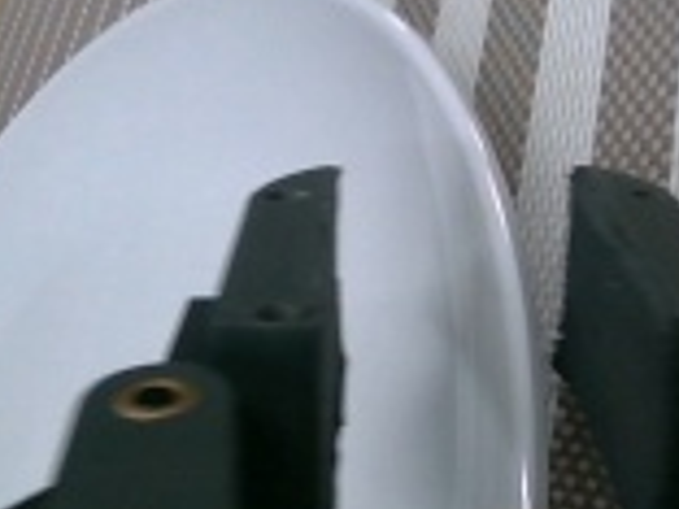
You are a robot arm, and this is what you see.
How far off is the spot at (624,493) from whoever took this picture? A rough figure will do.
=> 8 cm
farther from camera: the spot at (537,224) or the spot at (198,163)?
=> The spot at (198,163)
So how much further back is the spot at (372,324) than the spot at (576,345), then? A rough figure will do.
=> 5 cm
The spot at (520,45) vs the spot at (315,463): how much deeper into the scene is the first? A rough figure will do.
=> 6 cm
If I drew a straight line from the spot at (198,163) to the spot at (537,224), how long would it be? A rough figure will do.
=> 8 cm
